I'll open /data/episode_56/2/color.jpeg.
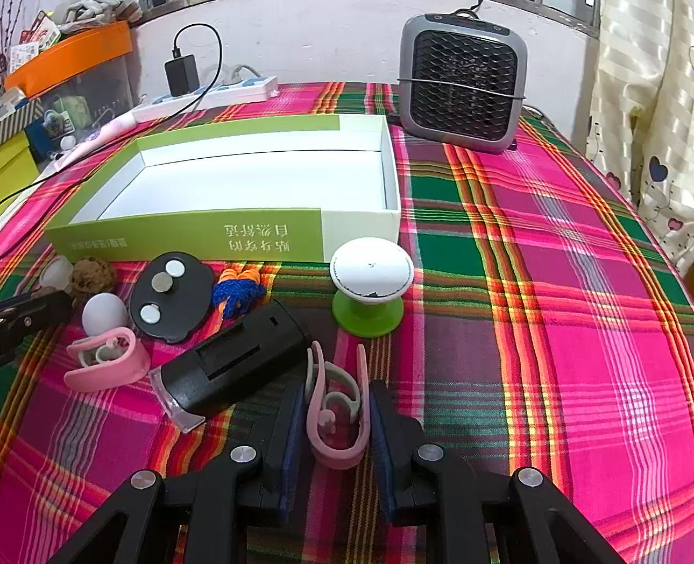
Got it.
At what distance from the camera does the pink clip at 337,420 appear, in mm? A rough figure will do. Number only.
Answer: 117
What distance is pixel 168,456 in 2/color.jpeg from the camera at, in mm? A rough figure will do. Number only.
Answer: 104
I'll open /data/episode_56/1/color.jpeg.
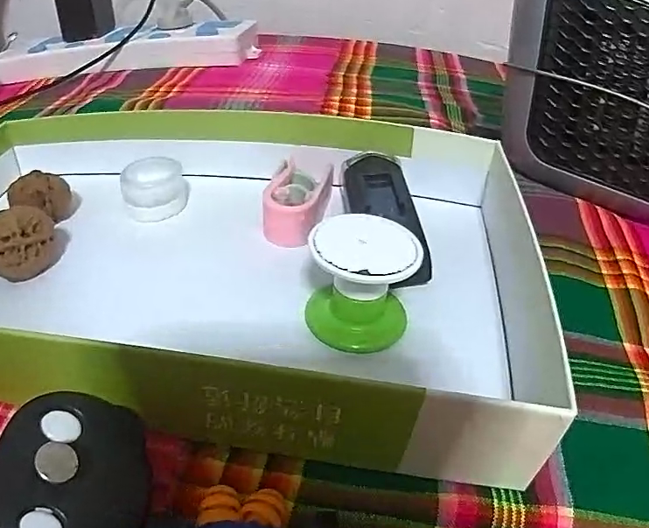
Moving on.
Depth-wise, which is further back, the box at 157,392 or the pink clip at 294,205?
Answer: pink clip
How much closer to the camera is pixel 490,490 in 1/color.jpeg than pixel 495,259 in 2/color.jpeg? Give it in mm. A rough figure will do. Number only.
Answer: 52
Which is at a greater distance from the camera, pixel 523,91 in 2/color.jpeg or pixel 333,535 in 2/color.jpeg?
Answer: pixel 523,91 in 2/color.jpeg
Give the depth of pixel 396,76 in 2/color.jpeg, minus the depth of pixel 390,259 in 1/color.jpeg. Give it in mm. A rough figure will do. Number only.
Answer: 367
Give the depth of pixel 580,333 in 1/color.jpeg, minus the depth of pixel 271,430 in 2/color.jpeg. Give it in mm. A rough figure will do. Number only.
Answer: 99
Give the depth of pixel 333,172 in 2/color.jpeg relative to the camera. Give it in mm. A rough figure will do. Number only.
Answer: 247
